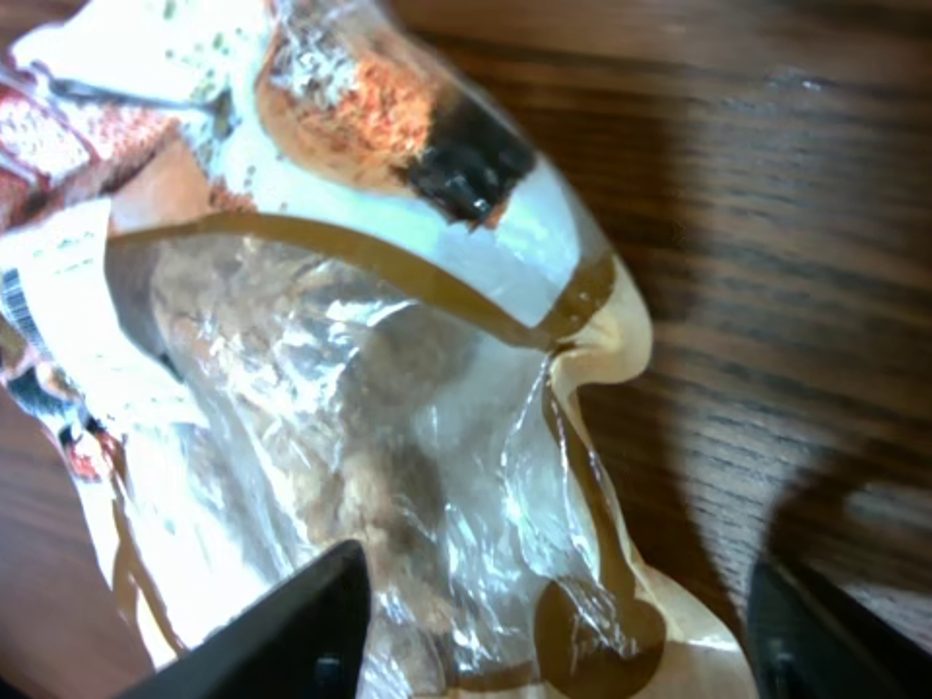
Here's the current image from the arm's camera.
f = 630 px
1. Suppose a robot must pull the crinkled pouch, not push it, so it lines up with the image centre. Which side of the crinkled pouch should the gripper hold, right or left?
right
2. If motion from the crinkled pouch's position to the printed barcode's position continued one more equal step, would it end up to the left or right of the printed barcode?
left
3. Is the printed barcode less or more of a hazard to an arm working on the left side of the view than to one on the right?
more
